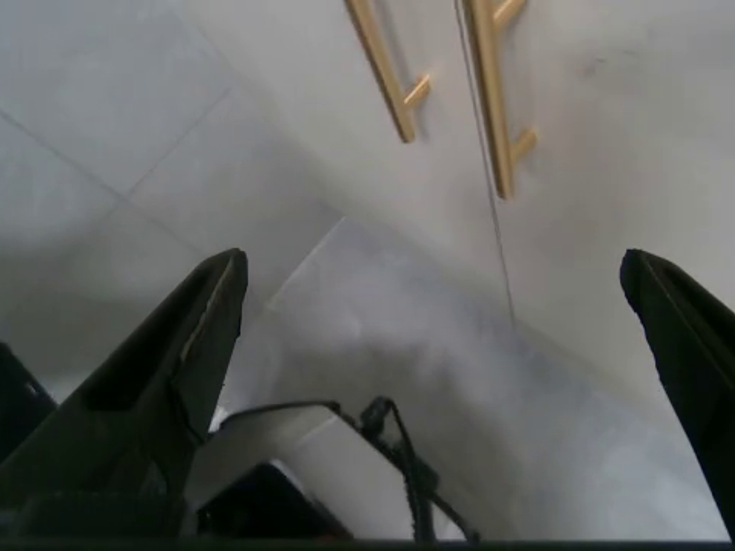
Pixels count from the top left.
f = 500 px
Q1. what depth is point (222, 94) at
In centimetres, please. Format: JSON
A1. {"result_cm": 65.1}

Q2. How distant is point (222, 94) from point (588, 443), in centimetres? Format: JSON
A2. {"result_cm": 69.7}

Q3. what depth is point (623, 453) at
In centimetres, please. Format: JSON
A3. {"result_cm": 68.6}

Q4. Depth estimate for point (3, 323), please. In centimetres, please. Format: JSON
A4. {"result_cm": 65.9}

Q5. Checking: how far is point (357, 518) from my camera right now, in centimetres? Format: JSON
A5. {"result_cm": 60.3}

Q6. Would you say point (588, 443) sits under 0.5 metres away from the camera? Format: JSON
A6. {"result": false}

